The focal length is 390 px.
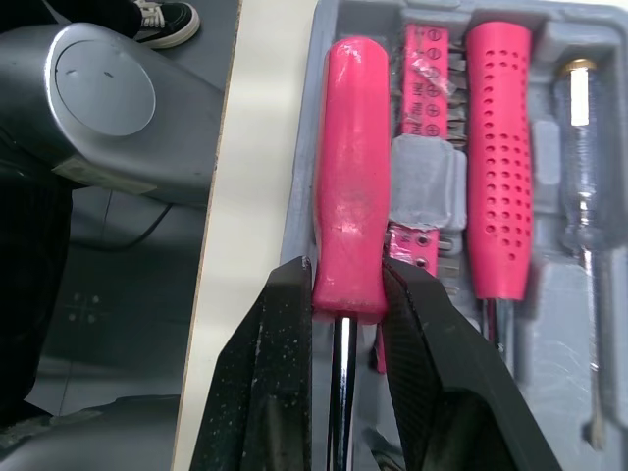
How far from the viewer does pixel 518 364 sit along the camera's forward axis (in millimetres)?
118

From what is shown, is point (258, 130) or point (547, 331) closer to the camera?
point (547, 331)

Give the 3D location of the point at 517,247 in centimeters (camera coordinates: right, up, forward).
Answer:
(6.4, -0.3, 12.1)

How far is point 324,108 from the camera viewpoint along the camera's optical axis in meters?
0.108

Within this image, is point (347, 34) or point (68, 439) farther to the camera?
point (68, 439)

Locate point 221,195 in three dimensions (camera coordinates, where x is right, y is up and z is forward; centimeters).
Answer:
(-3.5, 1.6, 14.2)

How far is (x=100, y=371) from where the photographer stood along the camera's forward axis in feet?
2.734

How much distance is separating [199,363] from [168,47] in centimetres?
109.6

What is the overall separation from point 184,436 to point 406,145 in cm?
12.1

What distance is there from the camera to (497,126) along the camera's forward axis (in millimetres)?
129

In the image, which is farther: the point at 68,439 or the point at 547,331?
the point at 68,439

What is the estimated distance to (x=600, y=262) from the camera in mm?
124

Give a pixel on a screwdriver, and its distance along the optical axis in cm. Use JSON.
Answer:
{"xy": [351, 177], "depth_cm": 9.7}

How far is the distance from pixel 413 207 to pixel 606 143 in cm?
7.3

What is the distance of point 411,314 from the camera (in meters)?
0.071

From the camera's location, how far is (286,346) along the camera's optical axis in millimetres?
63

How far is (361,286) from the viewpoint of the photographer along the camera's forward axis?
0.087 meters

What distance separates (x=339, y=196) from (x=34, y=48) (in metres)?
0.215
